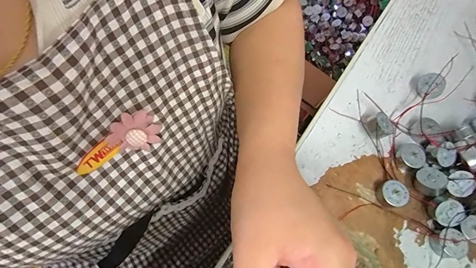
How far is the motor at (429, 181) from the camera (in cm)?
24.7
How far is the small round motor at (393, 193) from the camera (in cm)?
24.7
